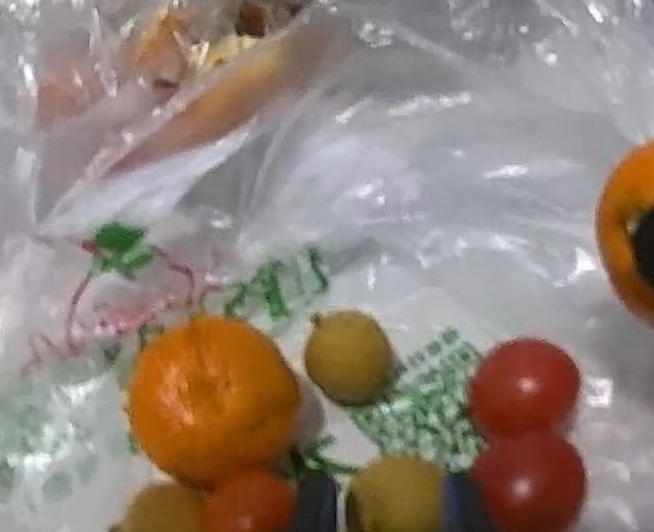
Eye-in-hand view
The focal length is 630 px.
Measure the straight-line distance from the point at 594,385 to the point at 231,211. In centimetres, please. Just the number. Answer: 13
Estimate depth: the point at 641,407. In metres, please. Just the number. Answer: 0.14
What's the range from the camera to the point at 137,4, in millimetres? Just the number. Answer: 379
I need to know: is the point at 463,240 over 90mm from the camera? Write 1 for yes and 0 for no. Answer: 1
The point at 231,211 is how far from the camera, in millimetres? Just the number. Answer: 206
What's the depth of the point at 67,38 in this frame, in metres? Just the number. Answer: 0.28
